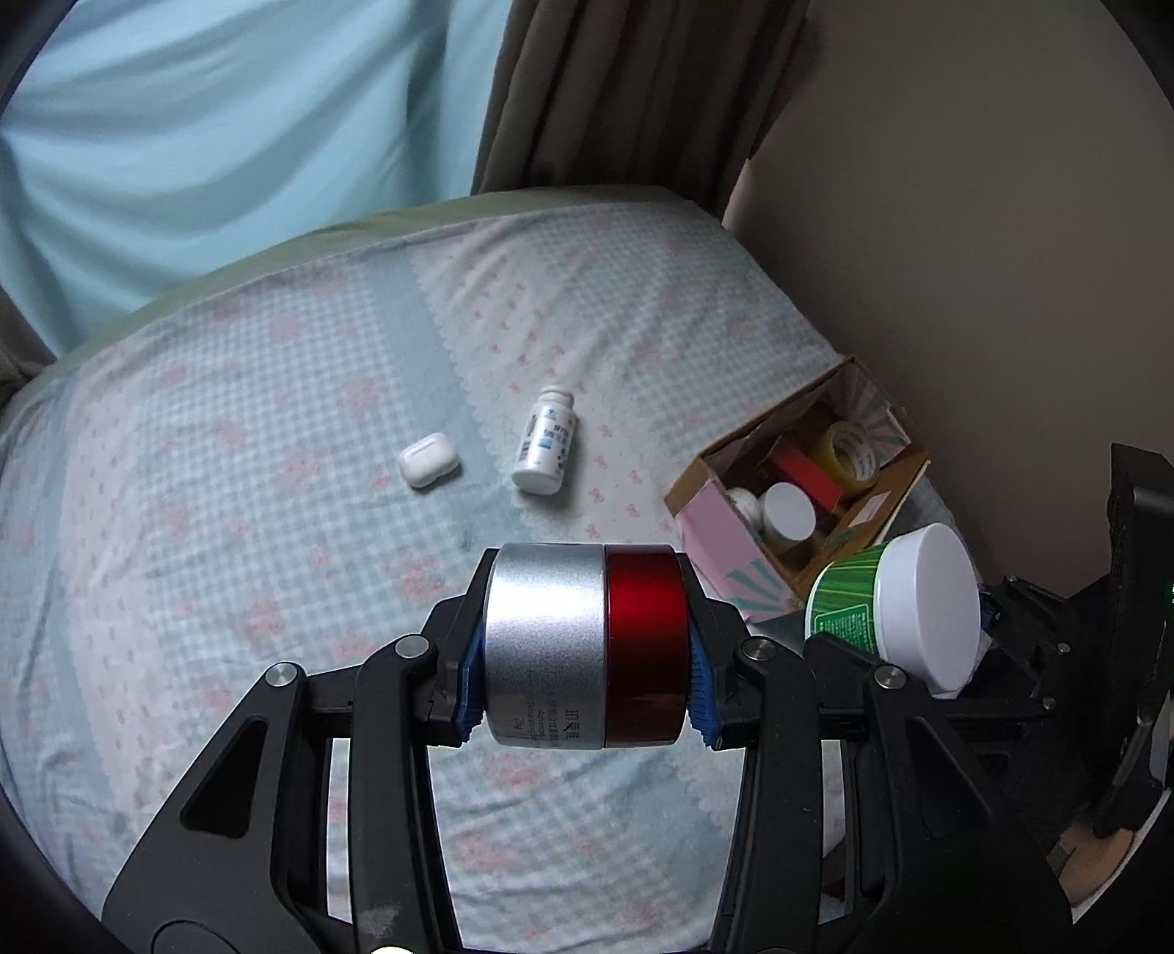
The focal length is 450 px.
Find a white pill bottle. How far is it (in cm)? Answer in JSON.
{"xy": [545, 450], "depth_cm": 42.4}
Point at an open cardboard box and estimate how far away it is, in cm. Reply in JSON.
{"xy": [705, 481], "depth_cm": 39.0}
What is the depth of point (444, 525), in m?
0.411
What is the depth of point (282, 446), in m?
0.401
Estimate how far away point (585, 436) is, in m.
0.490
